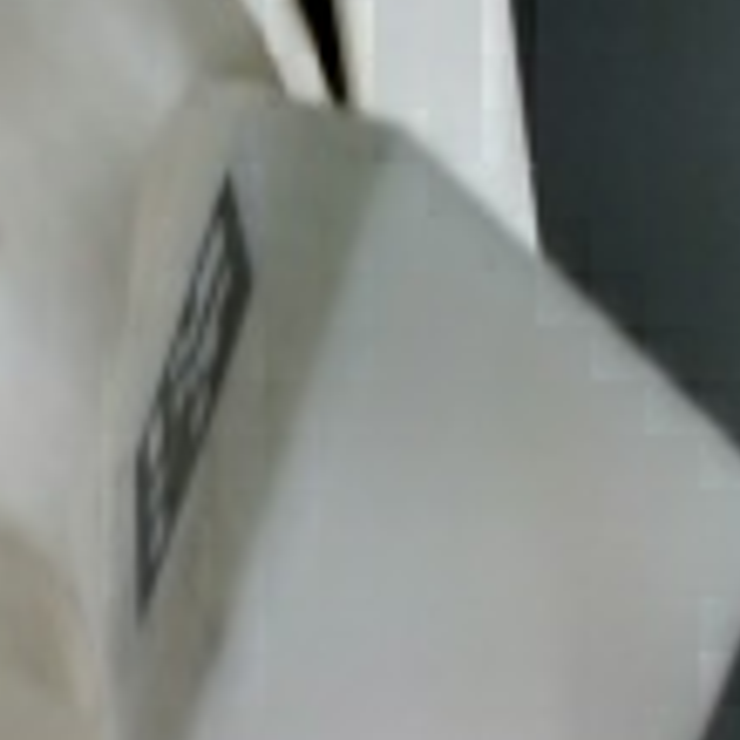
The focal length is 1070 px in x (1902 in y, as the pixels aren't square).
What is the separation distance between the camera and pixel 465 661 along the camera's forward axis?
0.253 ft

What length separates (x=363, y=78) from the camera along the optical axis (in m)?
0.137

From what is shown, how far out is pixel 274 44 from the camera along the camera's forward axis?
0.135 m

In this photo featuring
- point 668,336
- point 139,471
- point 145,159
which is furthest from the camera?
point 668,336

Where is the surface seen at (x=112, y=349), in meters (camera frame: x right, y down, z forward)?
(-0.040, -0.002, 0.163)

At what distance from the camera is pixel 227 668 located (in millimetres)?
74

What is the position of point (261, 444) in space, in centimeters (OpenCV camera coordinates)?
(-0.8, 0.3, 7.7)

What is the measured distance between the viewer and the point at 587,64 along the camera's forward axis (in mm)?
172

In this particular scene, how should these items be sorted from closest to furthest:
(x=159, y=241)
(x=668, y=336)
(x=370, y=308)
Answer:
(x=370, y=308), (x=159, y=241), (x=668, y=336)

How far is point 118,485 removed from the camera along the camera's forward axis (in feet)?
0.390

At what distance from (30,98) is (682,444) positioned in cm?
10.7

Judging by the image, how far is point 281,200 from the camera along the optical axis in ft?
0.292

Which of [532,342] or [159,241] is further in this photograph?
[159,241]

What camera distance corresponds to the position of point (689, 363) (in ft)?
0.617

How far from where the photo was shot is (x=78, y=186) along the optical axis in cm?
15.6

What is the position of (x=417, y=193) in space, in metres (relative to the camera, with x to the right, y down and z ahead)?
(0.003, -0.006, 0.069)

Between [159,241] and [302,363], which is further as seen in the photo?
[159,241]

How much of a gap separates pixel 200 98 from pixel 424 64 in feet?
0.099

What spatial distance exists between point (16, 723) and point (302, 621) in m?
0.086

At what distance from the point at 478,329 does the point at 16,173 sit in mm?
103

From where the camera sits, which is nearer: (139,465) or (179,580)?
(179,580)

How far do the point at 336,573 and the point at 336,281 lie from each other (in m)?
0.011

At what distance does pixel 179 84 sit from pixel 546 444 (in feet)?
0.301
